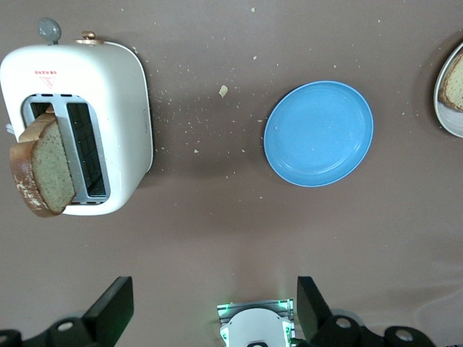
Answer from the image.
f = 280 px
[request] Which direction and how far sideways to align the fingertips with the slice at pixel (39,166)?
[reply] That's 7.9 in to the left.
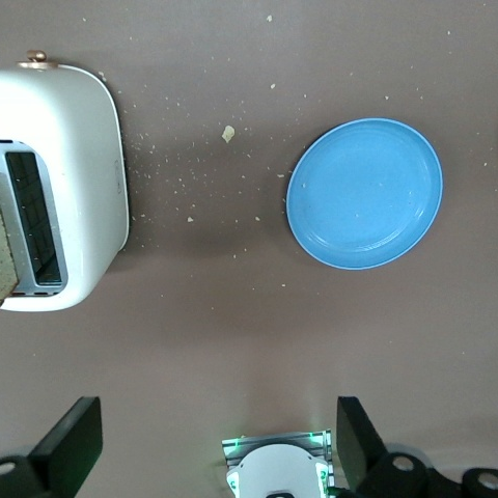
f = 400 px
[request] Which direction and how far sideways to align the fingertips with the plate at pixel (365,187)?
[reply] That's 6.4 in to the right.
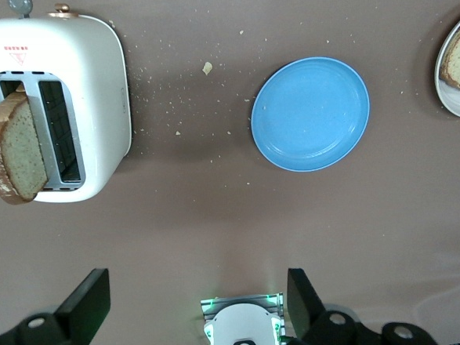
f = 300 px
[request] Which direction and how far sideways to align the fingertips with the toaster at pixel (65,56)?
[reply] That's 6.0 in to the left.
